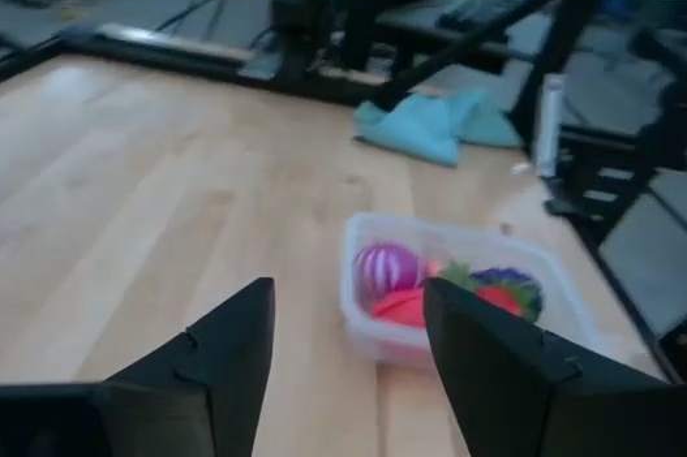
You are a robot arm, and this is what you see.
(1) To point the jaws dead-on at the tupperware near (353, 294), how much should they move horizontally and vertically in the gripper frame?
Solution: right: 0.014 metres and down: 0.079 metres
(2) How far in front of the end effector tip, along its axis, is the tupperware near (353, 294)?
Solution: 0.145 metres
